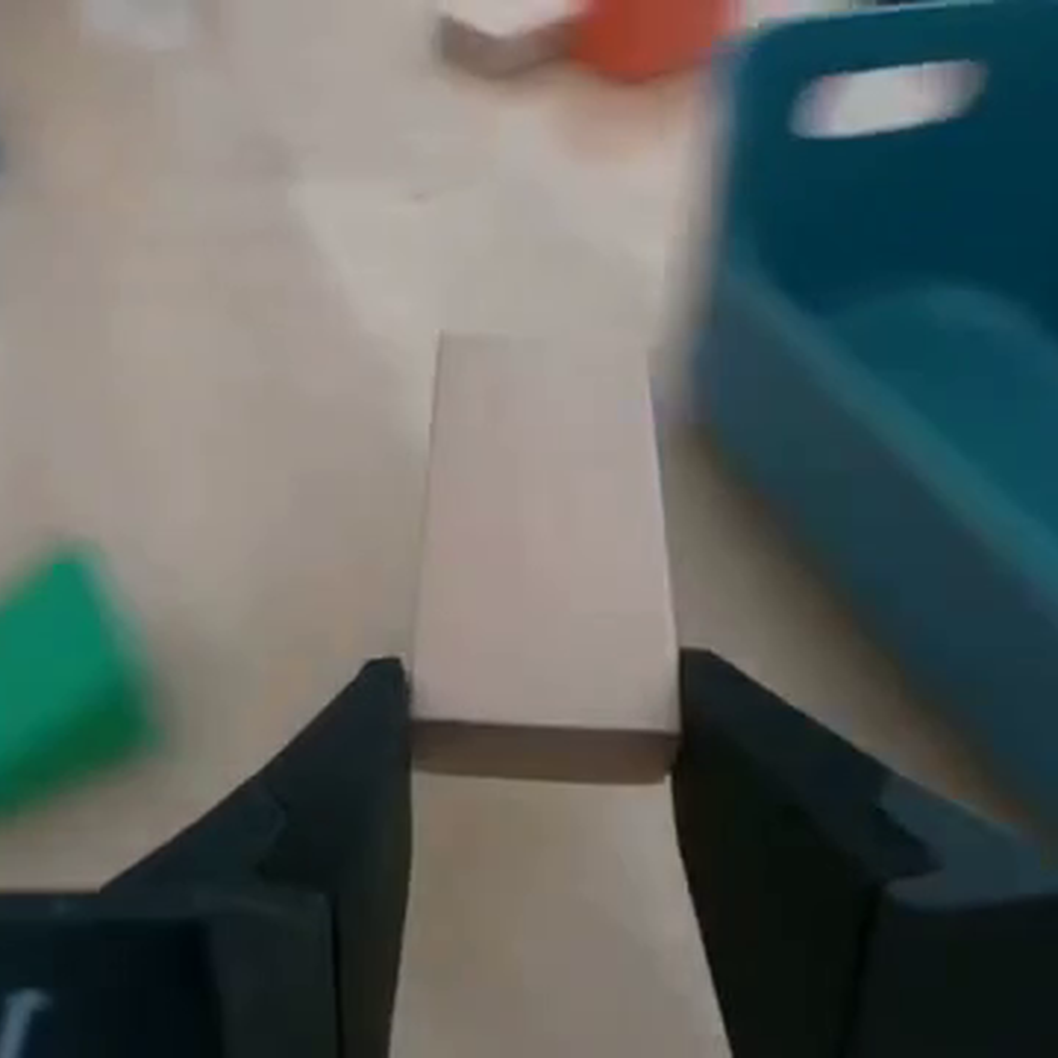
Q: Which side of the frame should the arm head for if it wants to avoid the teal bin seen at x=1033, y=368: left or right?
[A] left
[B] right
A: [A]
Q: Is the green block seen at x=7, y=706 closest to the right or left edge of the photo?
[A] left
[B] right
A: [A]
